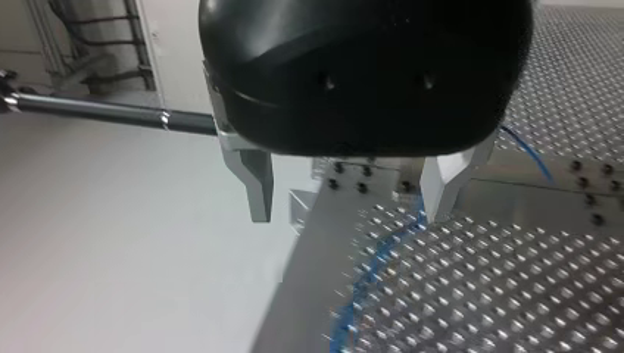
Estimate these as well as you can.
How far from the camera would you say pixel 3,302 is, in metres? 1.143
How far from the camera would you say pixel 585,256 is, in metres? 0.367
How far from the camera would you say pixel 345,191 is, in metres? 0.440
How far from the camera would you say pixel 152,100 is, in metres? 2.080
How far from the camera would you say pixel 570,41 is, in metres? 0.788
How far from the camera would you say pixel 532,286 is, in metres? 0.342
